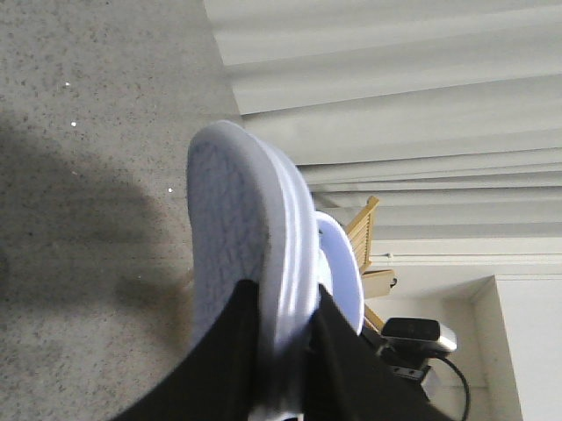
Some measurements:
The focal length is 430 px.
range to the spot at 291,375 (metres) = 0.094
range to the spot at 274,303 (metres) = 0.095
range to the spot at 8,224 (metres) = 0.243
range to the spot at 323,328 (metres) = 0.089
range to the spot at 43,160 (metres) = 0.272
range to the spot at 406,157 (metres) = 0.912
